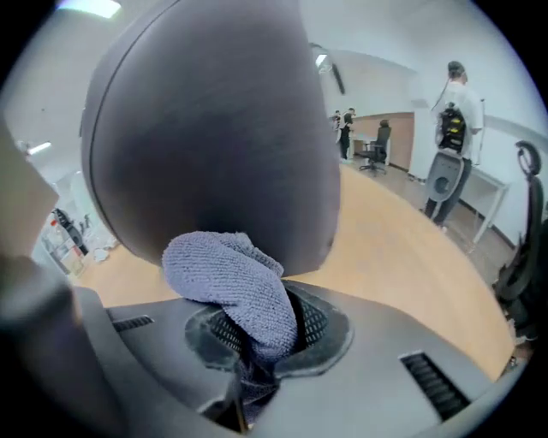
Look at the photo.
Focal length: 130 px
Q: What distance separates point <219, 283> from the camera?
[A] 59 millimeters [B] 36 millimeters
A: A
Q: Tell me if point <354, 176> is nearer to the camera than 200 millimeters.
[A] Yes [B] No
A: B
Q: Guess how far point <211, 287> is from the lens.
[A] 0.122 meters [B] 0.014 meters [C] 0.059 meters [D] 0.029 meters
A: C
